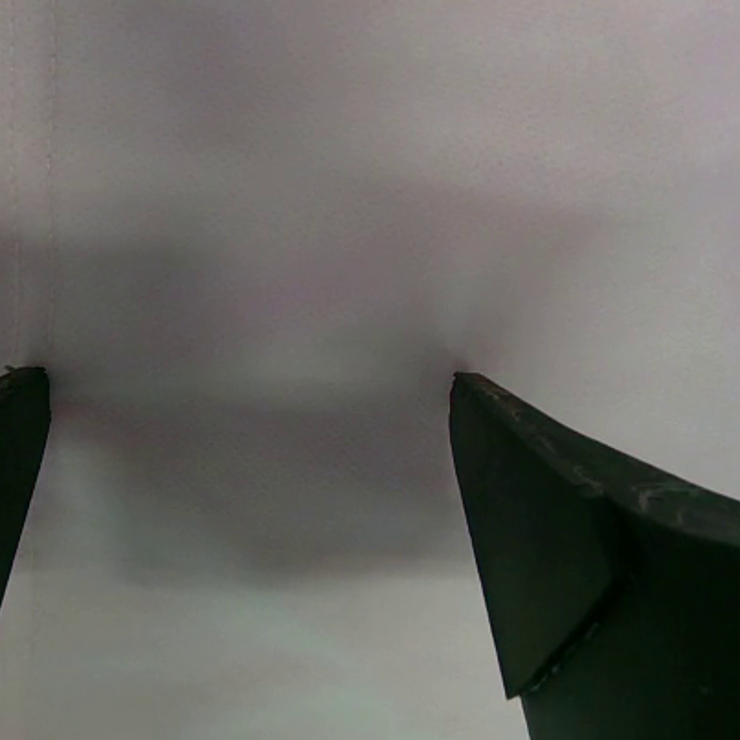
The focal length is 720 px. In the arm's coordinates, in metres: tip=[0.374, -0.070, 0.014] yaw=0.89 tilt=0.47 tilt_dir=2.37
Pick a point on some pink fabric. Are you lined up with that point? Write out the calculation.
Pink fabric: pixel (294, 138)
Spot straight below the gripper: (244, 381)
Gap right in the image ≈ 0.010 m
Gap up in the image ≈ 0.051 m
Image right, in the arm's axes = (cos(yaw), sin(yaw)) = (cos(0.89), sin(0.89)) = (0.629, 0.777)
Image up, in the arm's axes = (-sin(yaw), cos(yaw)) = (-0.777, 0.629)
Move = gap right · image right + gap up · image up = 0.010 · (0.629, 0.777) + 0.051 · (-0.777, 0.629) = (-0.033, 0.040) m
Goal = tip + move = (0.374, -0.070) + (-0.033, 0.040) = (0.341, -0.030) m
Length of the move = √((-0.033)² + 0.040²) = 0.052 m
Lined up (within 0.02 m)? 0.052 ≥ 0.02, so no
